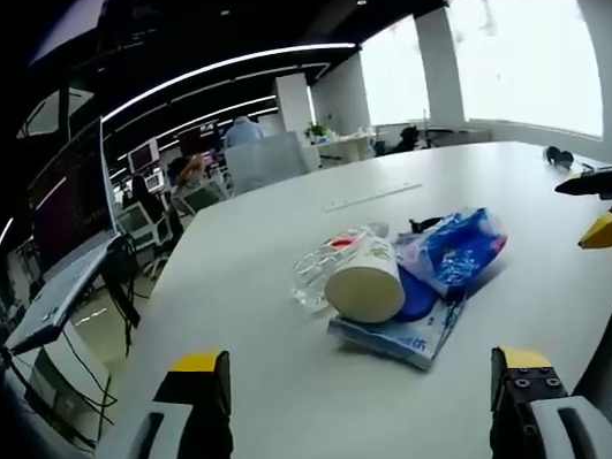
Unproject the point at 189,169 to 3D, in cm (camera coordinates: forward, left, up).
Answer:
(208.3, 112.0, 57.1)

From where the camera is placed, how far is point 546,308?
15.6 cm

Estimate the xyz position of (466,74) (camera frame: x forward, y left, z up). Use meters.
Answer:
(1.950, -1.714, 1.891)

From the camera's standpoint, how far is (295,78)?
5134 millimetres

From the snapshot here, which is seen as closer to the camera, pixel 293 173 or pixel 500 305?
pixel 500 305

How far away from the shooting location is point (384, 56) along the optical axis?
320.6 cm

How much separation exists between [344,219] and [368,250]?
0.289 metres

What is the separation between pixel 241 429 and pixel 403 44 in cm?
417.7

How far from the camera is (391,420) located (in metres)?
0.135

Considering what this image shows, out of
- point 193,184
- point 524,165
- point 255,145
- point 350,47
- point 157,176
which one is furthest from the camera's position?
point 350,47

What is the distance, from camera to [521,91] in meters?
1.380

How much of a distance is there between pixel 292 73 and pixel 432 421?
6.460 meters

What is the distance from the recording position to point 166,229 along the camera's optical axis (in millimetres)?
2614

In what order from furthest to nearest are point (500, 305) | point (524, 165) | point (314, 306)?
point (524, 165) → point (314, 306) → point (500, 305)

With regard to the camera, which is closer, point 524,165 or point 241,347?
point 241,347

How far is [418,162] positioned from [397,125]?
2.196 metres

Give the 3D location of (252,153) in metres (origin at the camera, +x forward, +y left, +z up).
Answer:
(1.322, 0.311, 0.429)

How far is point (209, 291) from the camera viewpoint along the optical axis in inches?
15.44

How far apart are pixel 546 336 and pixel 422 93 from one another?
3638 millimetres

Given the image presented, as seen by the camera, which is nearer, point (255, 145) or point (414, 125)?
point (255, 145)

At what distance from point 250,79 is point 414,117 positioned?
12.804 ft

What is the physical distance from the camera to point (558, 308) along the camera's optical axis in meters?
0.146

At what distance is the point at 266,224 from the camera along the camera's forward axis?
617 millimetres
